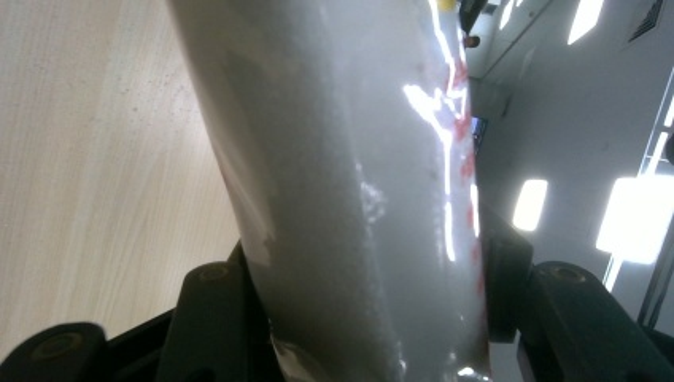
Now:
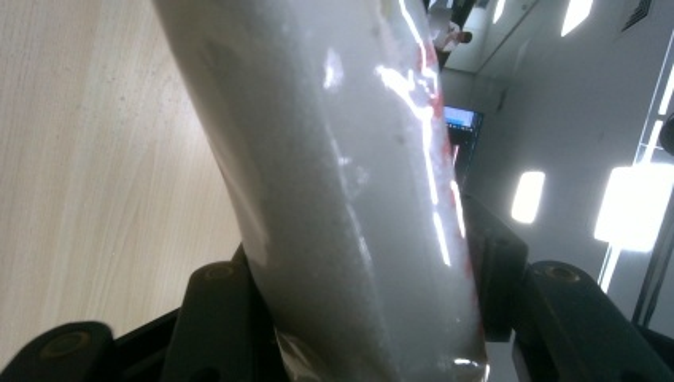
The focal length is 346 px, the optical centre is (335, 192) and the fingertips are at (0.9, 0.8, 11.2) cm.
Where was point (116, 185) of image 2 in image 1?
[126, 195]
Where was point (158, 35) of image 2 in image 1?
[172, 45]
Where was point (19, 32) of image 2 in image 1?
[38, 46]
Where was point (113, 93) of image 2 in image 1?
[126, 104]
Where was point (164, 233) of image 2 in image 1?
[171, 241]
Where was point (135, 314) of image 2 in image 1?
[141, 319]
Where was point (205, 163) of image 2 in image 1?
[213, 172]
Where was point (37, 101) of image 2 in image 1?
[52, 114]
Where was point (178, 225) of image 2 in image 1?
[185, 233]
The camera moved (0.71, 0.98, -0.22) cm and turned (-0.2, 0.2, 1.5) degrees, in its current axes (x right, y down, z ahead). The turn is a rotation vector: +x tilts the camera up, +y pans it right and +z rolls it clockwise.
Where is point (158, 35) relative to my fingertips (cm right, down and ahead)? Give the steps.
Same point in image 1: (172, 45)
Lens distortion: small
Without the rotation = (172, 45) rotated by (0.2, -0.2, -1.5) degrees = (166, 48)
Disparity in y = 48 − 35 = 13 px
Pixels from centre = 48 − 192 = -144 px
Depth = (focal length × move down − pixels from centre × move ahead) ÷ disparity = (346 × 0.98 − (-144) × (-0.22)) ÷ 13 = (339.08 − 31.68) ÷ 13 = 307.4 ÷ 13 = 23.6 cm
Right of the camera ≈ -12.2 cm
Down from the camera ≈ -10.8 cm
Offset = (right, down, depth) − fingertips = (-12.2, -10.8, 23.6) − (0.9, 0.8, 11.2) = (-13.1, -11.6, 12.4) cm
Between the fingers? no
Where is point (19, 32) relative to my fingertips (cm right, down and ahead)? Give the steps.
Same point in image 1: (38, 46)
Lens distortion: small
Without the rotation = (38, 46) rotated by (0.2, -0.2, -1.5) degrees = (32, 52)
Disparity in y = 52 − 32 = 20 px
Pixels from centre = 52 − 192 = -140 px
Depth = (focal length × move down − pixels from centre × move ahead) ÷ disparity = (346 × 0.98 − (-140) × (-0.22)) ÷ 20 = (339.08 − 30.8) ÷ 20 = 308.28 ÷ 20 = 15.4 cm
Right of the camera = (x − centre x) × depth ÷ focal length = (19 − 335) × 15.4 ÷ 346 = -14.1 cm
Down from the camera = (y − centre y) × depth ÷ focal length = (32 − 192) × 15.4 ÷ 346 = -7.1 cm
Offset = (right, down, depth) − fingertips = (-14.1, -7.1, 15.4) − (0.9, 0.8, 11.2) = (-15.0, -7.9, 4.2) cm
Between the fingers? no
